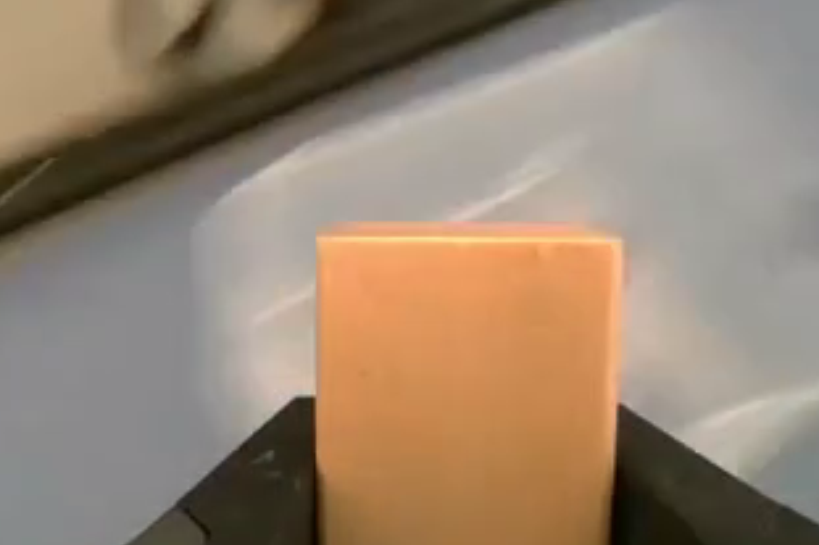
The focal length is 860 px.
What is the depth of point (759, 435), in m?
0.326
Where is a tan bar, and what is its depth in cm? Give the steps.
Location: (467, 309)
Edge pixels: (322, 497), (609, 497)
Apparent size = 609 − 322 = 287 px
Real size ≈ 2.8 cm
Distance = focal length × real size ÷ apparent size = 860 × 2.8 ÷ 287 = 8.4 cm
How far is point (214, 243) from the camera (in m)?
0.289
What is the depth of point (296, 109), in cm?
31.9
